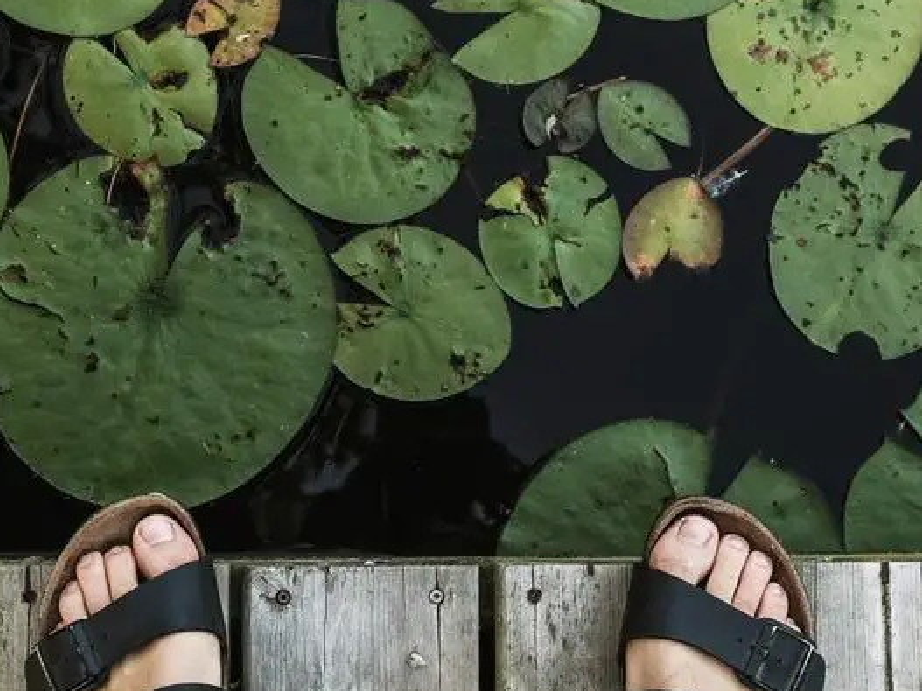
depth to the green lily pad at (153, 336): 710 millimeters
